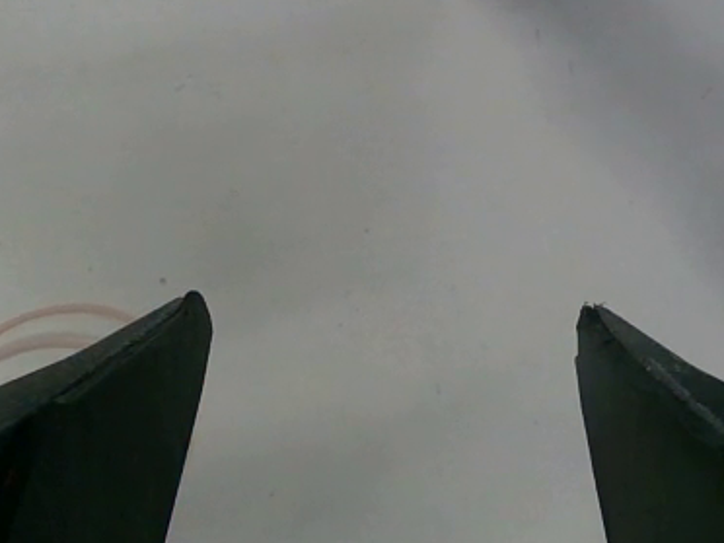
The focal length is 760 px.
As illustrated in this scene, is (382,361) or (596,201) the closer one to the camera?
(382,361)

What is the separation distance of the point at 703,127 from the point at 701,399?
59.3cm

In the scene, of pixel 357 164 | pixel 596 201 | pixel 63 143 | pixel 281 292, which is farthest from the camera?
pixel 596 201

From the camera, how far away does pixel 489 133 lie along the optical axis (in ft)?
1.699

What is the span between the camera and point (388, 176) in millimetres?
477

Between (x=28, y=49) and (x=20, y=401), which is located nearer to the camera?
(x=20, y=401)

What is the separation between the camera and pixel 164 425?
0.426 feet

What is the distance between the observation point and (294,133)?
17.98 inches

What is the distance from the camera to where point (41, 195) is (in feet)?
1.285

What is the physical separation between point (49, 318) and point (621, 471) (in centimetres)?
33.0

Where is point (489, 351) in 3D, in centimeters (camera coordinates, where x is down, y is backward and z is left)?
(5.0, -48.4, -8.2)

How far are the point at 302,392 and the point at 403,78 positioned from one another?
0.214 metres

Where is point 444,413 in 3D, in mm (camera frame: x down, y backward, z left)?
(85, -462, -51)

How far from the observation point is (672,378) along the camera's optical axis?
102mm

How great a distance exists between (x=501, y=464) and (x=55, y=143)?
0.314 m

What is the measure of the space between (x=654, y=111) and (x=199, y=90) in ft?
1.196

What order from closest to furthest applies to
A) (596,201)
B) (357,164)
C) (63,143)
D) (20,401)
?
(20,401) < (63,143) < (357,164) < (596,201)

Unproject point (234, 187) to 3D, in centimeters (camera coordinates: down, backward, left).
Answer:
(-4.8, -43.5, 7.1)

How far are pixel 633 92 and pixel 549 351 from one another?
0.763 ft

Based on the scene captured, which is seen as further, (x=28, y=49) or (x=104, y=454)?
(x=28, y=49)

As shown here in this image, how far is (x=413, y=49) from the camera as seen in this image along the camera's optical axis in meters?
0.505

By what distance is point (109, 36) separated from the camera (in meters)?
0.421

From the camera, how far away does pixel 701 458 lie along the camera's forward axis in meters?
0.082
